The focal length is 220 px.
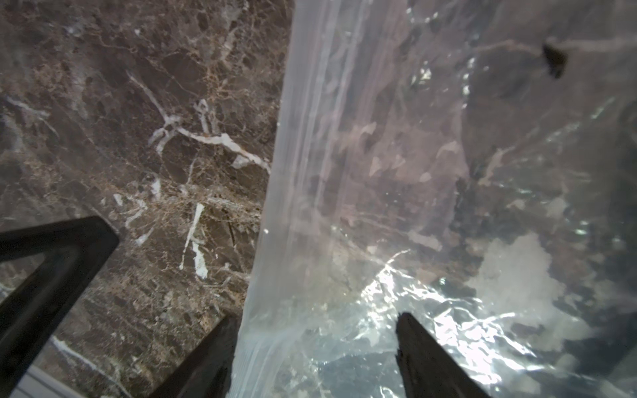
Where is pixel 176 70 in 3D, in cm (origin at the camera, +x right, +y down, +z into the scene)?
(-9.5, -8.2, 15.2)

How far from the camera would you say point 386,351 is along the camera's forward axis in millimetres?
150

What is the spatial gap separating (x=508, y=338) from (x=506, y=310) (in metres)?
0.02

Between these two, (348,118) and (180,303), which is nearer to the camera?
(348,118)

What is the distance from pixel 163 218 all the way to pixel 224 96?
0.10 metres

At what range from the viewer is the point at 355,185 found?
0.450 ft

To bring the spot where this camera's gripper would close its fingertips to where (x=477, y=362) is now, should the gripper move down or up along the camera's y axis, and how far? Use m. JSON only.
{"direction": "down", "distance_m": 0.043}

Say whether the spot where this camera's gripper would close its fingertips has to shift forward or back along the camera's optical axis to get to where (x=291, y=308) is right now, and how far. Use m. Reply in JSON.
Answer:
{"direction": "forward", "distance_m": 0.065}

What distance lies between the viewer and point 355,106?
5.13 inches

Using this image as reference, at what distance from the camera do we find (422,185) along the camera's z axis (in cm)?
12.9

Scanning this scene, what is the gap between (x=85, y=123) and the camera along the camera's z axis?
0.17 m

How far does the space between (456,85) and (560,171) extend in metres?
0.07

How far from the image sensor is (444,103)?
12.1cm

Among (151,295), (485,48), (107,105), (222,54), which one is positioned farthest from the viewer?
(151,295)

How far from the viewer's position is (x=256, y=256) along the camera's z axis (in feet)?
0.53

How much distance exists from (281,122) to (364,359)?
0.523 feet

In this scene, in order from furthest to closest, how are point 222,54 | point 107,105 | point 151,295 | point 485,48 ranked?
point 151,295 → point 107,105 → point 222,54 → point 485,48

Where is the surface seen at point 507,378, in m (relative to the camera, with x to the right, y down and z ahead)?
(0.117, 0.102, 0.136)

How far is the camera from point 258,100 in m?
0.14

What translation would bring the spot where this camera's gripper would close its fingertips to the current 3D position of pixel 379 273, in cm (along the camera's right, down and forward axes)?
(4.0, -0.6, 4.8)

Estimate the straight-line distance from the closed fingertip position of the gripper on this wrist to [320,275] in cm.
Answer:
5.6

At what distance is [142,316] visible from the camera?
19.5cm

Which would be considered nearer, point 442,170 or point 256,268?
point 442,170

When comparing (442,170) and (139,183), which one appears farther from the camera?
(139,183)

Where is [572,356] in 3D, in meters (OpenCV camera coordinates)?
(0.146, 0.083, 0.126)

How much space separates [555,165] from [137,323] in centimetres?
31.7

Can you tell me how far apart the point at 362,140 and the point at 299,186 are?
0.156ft
